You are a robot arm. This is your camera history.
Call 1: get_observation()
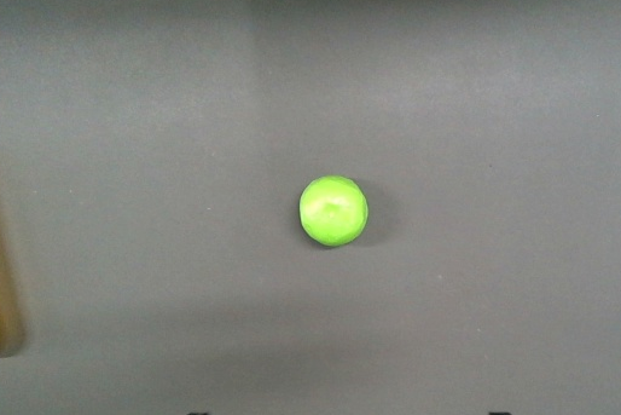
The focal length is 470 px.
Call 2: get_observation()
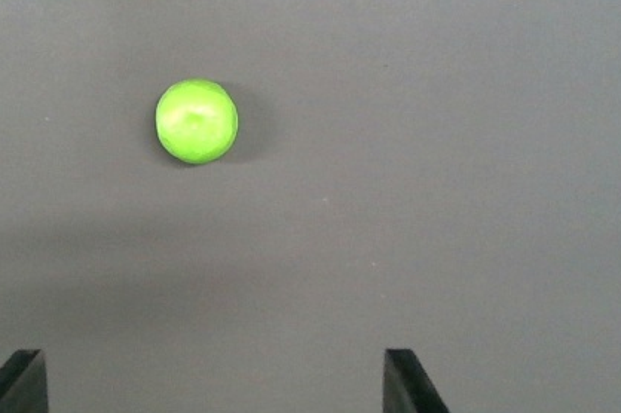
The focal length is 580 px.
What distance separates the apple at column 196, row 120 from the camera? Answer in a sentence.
The camera's distance to the apple at column 196, row 120 comes out to 500 millimetres.
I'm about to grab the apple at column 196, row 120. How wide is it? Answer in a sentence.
The apple at column 196, row 120 is roughly 74 millimetres across.
